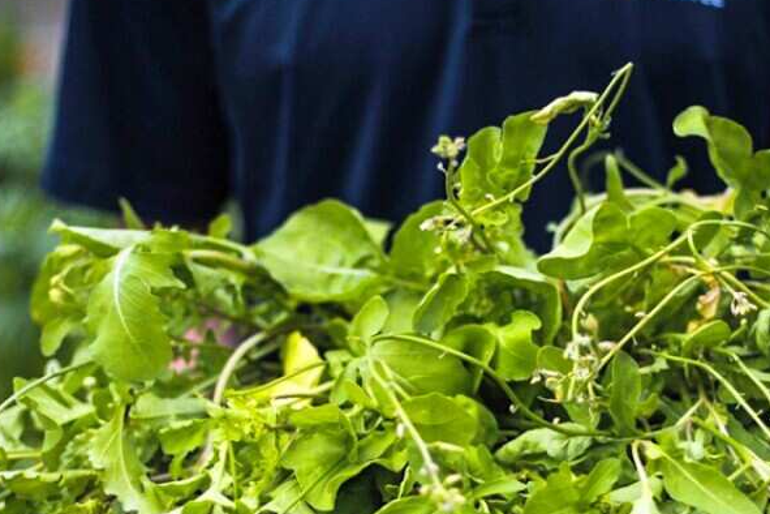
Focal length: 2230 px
**Question:** Judging by the image, how wide do you think the arugula leaf at (130, 316) is? Roughly is fine.
**Answer:** about 37 mm

